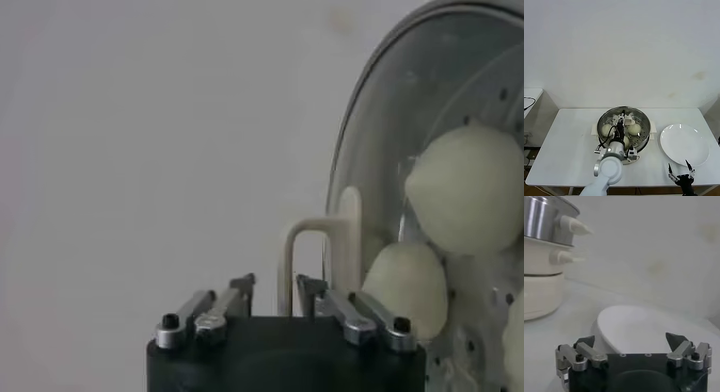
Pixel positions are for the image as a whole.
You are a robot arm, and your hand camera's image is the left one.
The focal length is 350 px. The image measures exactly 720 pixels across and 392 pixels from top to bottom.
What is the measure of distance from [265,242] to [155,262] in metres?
0.181

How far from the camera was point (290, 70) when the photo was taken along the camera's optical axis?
584 millimetres

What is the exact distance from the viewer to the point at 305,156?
1.892 feet

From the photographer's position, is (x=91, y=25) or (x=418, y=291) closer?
(x=418, y=291)

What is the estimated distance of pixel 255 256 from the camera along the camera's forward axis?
0.568 m

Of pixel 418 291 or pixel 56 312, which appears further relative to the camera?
pixel 56 312

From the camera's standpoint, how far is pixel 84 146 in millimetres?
572

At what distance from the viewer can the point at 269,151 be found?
57.7 centimetres

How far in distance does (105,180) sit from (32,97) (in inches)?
7.17

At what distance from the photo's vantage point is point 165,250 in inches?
22.38

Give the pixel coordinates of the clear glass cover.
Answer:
[347,250]

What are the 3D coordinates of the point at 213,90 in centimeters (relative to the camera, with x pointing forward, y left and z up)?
(58.0, 8.0, 17.4)

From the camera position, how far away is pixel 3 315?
561 mm

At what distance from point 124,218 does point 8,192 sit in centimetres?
19.4

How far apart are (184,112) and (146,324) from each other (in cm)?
35.0

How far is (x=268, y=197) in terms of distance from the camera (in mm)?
573

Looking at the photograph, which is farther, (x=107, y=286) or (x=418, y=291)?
(x=107, y=286)

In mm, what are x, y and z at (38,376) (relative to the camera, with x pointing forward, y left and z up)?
(559, 361, -292)
